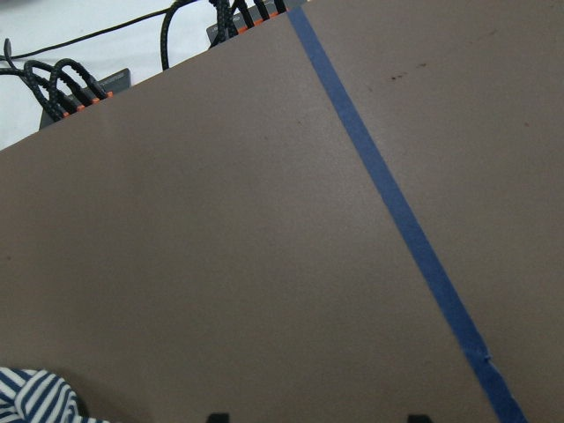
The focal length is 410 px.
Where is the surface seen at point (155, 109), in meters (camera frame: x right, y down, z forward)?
(-0.080, -0.063, 0.256)

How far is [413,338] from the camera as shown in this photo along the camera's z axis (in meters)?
0.184

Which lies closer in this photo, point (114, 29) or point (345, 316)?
point (345, 316)

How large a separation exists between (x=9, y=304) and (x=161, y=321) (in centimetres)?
9.6

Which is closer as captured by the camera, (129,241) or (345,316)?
(345,316)

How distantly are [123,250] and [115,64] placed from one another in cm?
26.8

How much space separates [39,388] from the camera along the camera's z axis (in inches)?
7.96

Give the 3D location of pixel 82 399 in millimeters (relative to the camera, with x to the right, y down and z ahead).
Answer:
(-102, 96, 206)

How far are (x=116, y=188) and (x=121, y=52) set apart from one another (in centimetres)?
24.3

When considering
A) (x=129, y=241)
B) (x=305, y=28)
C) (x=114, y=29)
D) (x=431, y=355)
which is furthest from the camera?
(x=114, y=29)

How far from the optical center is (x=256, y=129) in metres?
0.237

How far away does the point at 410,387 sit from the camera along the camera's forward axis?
17.8 centimetres

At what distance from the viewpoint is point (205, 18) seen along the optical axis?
411mm

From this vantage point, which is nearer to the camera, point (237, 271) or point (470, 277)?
point (470, 277)

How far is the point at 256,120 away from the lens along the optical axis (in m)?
0.239

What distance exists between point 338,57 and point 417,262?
0.422 ft

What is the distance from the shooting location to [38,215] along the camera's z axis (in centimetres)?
24.7

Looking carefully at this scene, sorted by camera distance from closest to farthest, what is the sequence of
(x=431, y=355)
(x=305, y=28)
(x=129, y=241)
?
(x=431, y=355)
(x=129, y=241)
(x=305, y=28)

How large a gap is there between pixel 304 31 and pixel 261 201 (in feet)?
0.374

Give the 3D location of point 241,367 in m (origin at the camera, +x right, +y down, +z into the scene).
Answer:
(-0.020, 0.076, 0.195)

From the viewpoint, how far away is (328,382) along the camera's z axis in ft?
0.609

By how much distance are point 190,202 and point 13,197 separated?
0.120 m

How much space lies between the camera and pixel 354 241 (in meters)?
0.204
